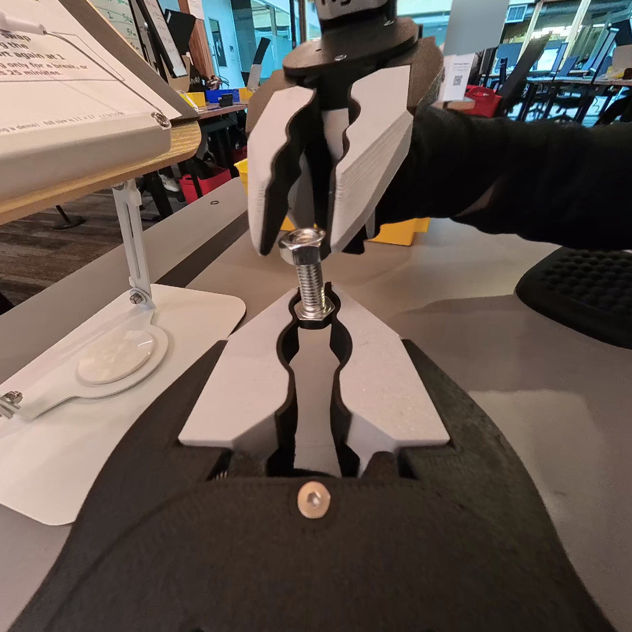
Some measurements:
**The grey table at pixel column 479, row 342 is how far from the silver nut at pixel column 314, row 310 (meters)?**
roughly 0.217 m

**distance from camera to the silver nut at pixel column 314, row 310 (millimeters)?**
roughly 109 mm

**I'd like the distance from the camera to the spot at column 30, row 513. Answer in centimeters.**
roughly 16.3 cm

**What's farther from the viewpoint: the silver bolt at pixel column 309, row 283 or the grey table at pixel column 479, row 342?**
the grey table

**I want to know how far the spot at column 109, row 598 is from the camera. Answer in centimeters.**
roughly 3.9 cm

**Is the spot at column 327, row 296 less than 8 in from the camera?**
yes

